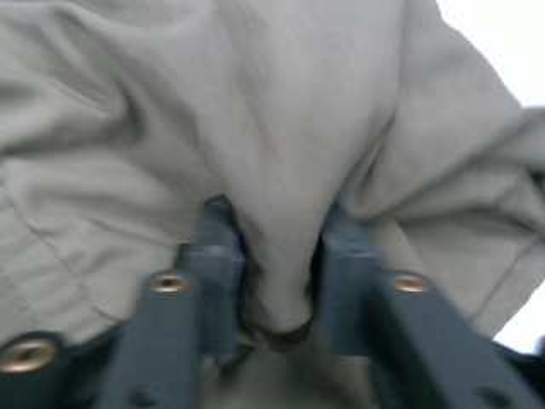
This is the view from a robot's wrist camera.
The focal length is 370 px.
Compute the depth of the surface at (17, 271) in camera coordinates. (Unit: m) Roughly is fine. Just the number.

0.12

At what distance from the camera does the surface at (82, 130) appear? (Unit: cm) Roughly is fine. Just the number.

14

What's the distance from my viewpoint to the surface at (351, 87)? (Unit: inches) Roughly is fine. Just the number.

3

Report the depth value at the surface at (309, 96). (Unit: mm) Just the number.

85

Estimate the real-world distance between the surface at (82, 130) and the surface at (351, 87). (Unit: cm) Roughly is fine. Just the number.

11

